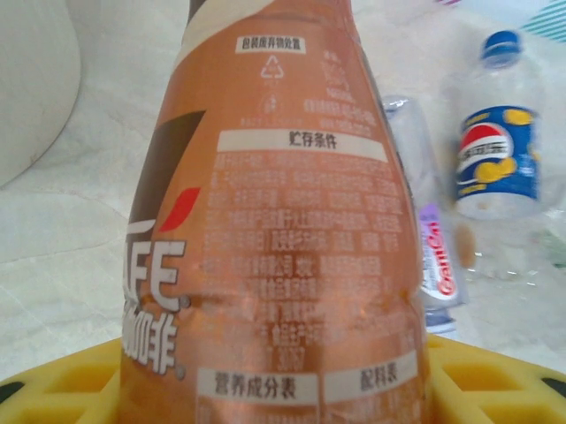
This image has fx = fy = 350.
- Seen from the camera, which is farther off, point <483, 355> or point <54, 94>?
- Point <54, 94>.
- Seen from the camera, which is farther off, point <64, 312> or the brown-labelled plastic bottle at pixel <283, 248>?
- Point <64, 312>.
- Seen from the camera, which is farther off, point <103, 169> or point <533, 387>?
- Point <103, 169>.
- Please tell me the depth of point <17, 132> as seen from the camera.
- About 7.8 inches.
